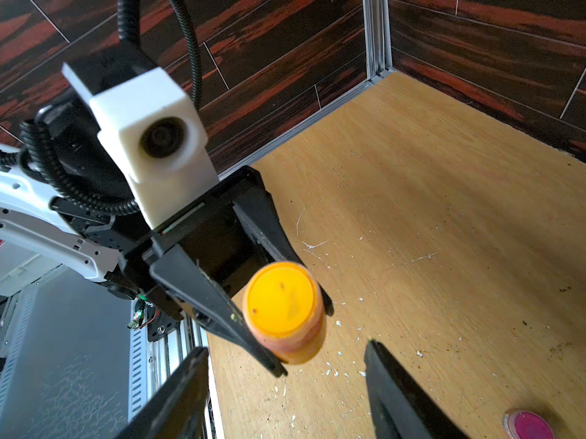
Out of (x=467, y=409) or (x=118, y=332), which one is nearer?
(x=467, y=409)

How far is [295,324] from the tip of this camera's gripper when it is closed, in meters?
0.012

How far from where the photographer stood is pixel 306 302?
10.3cm

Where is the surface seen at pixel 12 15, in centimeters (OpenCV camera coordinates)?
(-51.4, -34.7, 42.1)

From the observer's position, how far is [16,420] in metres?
0.517

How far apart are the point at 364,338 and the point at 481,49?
527mm

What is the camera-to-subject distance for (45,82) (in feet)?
1.612

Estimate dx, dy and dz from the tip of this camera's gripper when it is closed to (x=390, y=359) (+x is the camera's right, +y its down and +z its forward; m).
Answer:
(0.037, -0.006, -0.011)

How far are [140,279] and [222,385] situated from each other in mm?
353

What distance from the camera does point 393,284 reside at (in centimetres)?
41.0

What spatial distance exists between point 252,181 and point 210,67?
1.846 feet

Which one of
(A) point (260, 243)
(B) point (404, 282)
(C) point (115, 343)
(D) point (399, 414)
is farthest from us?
(C) point (115, 343)

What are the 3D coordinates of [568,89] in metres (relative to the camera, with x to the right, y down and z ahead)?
(0.414, -0.183, 0.388)

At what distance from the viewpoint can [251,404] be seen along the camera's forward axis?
38.7 centimetres

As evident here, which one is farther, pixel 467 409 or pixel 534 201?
pixel 534 201

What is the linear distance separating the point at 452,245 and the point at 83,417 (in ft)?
2.460

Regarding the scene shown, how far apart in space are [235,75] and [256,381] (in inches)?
25.57

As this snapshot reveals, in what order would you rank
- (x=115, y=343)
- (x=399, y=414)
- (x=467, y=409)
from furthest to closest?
(x=115, y=343), (x=467, y=409), (x=399, y=414)

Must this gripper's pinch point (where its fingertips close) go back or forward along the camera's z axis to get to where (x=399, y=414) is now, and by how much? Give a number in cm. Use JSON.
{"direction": "back", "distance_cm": 2.1}

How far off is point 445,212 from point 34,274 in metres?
1.147

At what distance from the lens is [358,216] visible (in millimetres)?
494

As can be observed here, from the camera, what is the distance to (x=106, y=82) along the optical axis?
0.090 meters

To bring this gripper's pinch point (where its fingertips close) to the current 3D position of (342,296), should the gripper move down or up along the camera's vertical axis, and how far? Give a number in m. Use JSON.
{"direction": "down", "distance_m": 0.073}

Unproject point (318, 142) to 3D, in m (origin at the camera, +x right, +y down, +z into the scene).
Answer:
(0.066, -0.187, 0.645)

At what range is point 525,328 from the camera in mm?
332

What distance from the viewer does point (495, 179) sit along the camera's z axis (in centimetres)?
44.4

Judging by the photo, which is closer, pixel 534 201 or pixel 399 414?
pixel 399 414
